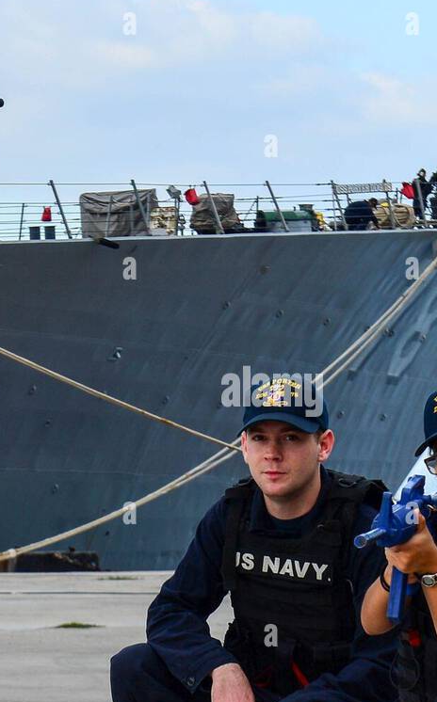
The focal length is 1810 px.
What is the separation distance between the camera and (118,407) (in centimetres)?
2453

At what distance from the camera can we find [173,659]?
14.5ft

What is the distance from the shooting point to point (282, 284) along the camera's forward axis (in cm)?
2579

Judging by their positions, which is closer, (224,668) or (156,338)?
(224,668)

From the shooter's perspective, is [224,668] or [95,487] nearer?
[224,668]

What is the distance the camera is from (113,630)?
1296cm

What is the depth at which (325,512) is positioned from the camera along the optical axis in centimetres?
445

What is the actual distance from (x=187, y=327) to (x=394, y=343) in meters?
4.40

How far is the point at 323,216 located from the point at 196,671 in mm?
22479

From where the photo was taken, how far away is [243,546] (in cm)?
448

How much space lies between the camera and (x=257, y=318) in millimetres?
25920

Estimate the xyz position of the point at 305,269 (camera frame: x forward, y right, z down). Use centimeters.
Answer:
(2590, 125, -116)

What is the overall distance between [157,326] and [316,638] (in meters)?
20.4

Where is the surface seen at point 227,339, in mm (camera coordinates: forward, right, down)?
(25762, 128, -167)

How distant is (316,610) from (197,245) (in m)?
20.1

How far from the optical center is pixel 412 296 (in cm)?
2634

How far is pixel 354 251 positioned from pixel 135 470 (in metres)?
4.50

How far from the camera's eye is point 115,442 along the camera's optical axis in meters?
24.9

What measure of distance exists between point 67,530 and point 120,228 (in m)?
4.22

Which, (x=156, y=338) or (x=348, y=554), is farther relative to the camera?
(x=156, y=338)

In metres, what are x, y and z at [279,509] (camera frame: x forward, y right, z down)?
(4.47, 0.15, 0.39)
